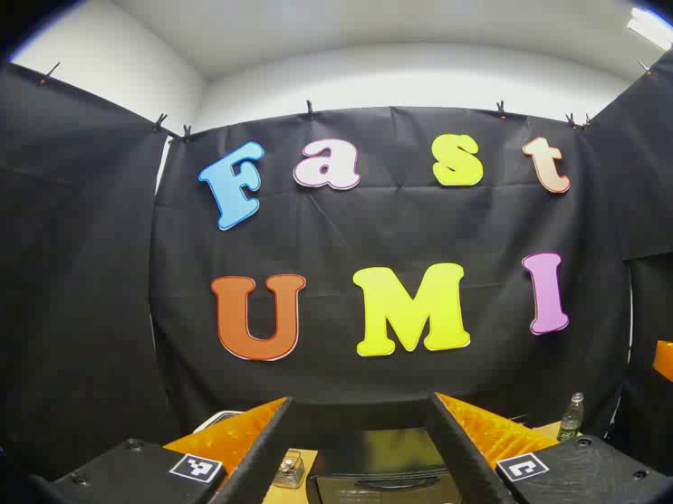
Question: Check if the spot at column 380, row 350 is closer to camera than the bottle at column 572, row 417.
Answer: no

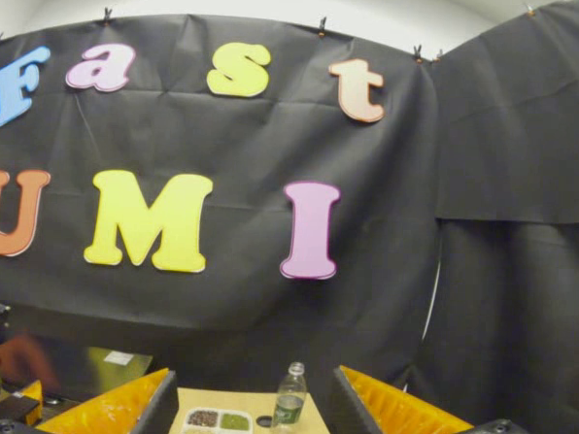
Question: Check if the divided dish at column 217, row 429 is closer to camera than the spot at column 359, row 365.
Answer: yes

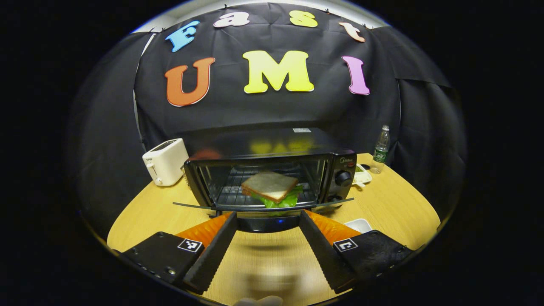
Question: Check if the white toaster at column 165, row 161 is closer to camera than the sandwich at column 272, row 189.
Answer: no

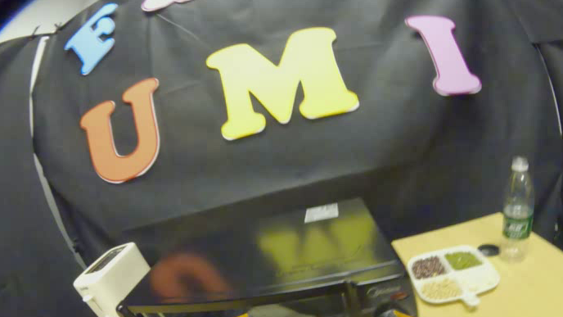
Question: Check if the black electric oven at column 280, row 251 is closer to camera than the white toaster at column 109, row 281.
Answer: yes

